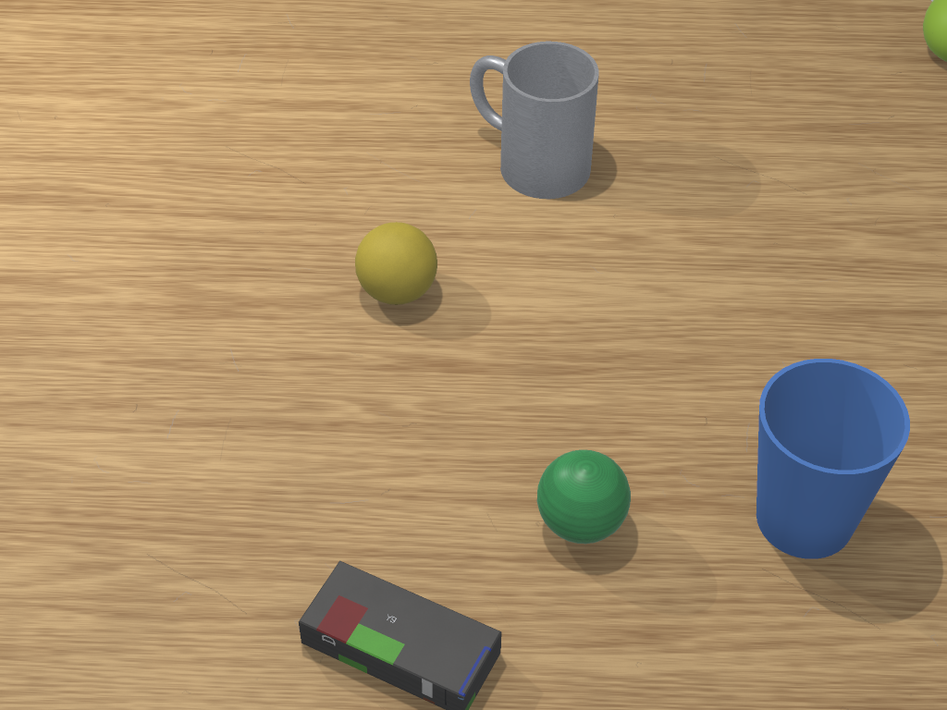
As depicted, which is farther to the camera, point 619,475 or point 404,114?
point 404,114

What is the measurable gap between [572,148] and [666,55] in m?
0.193

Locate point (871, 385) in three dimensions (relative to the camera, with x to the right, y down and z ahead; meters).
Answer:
(0.234, 0.018, 0.926)

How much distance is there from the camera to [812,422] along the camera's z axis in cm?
96.1

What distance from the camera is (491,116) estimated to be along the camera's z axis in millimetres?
1189

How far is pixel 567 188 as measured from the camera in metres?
1.165

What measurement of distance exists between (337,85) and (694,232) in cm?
31.6

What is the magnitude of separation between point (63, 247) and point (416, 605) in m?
0.410

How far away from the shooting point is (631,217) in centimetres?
115.6

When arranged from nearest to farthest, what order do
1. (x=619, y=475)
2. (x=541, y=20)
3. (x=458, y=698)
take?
1. (x=458, y=698)
2. (x=619, y=475)
3. (x=541, y=20)

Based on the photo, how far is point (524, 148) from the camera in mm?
1138

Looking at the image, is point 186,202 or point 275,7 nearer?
point 186,202

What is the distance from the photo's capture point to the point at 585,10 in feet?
4.334

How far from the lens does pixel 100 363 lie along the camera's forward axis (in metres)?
1.059

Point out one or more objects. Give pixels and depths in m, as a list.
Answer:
- ball [396, 263]: 1.055 m
- box [400, 638]: 0.893 m

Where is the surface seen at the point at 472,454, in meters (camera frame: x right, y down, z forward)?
(-0.001, 0.064, 1.011)

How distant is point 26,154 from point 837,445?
643 millimetres

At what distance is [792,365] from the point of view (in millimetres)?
927
